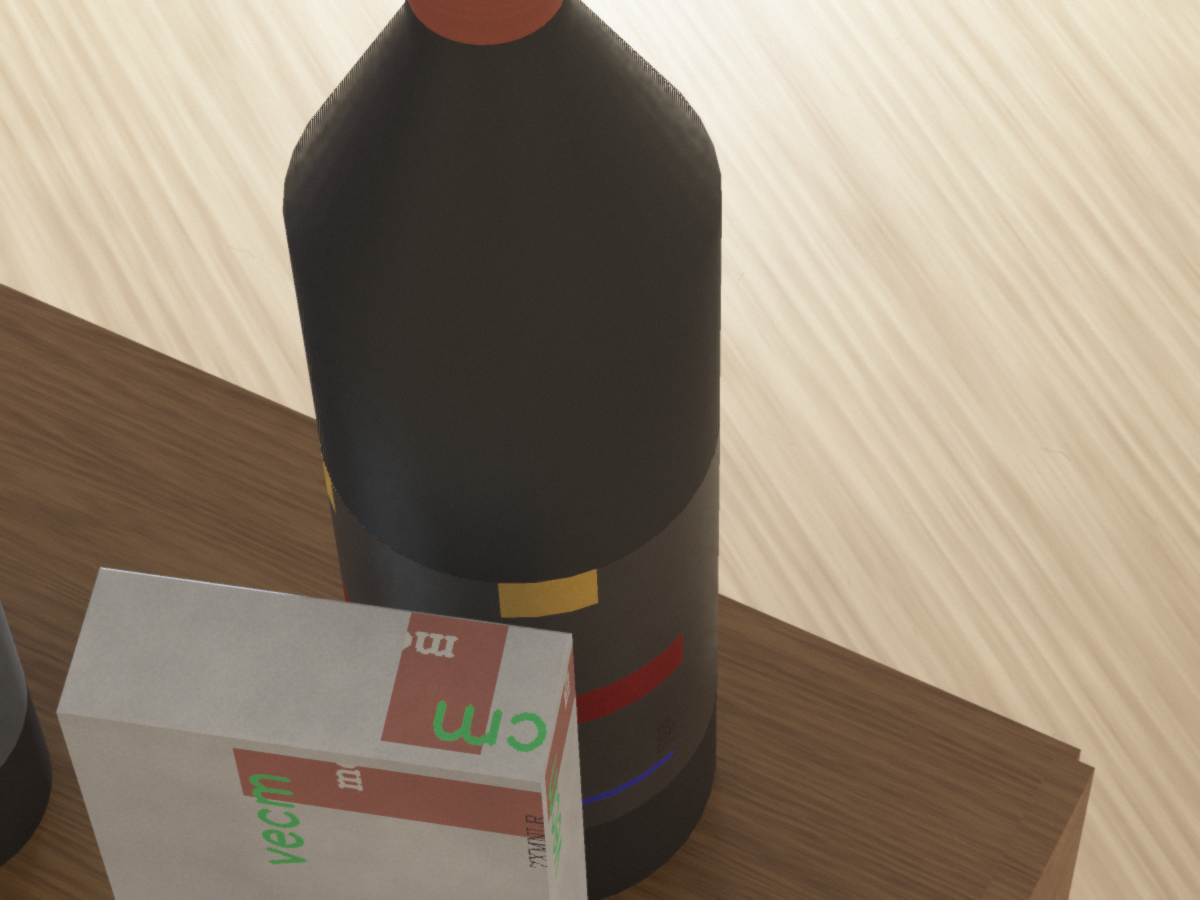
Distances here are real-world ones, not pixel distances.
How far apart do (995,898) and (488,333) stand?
26.5cm

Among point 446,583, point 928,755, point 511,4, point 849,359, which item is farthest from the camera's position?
point 849,359

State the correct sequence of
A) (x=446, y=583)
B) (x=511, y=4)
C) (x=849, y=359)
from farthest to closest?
(x=849, y=359) > (x=446, y=583) > (x=511, y=4)

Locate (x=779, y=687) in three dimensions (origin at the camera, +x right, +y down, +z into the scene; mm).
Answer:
(47, 62, 886)

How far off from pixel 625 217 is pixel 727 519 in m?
0.855

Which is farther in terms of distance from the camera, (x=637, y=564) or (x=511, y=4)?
(x=637, y=564)

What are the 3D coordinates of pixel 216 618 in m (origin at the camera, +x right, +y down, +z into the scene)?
(-0.079, 0.035, 0.700)

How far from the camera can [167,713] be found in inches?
27.10

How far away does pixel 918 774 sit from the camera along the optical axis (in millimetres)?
871

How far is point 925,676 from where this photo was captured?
57.40 inches

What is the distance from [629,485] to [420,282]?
0.077m

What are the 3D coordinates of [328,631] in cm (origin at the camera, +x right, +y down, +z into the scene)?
(-5.5, 3.7, 69.8)

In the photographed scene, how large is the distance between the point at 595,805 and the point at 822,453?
0.723 metres

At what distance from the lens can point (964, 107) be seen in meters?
1.631

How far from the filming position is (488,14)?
0.616 metres

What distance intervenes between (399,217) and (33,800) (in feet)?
0.883

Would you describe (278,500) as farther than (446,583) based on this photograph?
Yes

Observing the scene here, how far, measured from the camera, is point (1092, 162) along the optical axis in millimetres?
1611

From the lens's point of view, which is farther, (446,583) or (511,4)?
(446,583)

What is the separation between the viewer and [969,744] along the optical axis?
87.5 cm

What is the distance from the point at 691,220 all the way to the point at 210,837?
0.172 m

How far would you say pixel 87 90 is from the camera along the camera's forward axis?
5.411 feet

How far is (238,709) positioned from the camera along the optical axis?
0.688 metres
